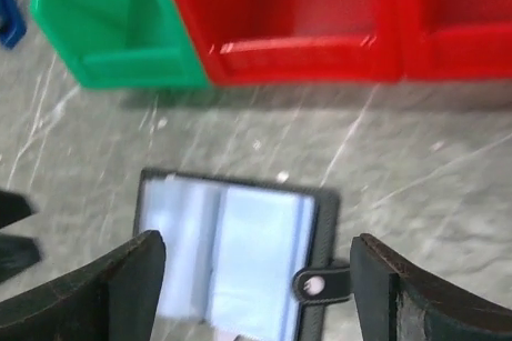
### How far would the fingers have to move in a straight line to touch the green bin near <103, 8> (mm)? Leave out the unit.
270

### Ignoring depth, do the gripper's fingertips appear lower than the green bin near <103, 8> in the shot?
yes

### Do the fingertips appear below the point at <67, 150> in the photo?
yes

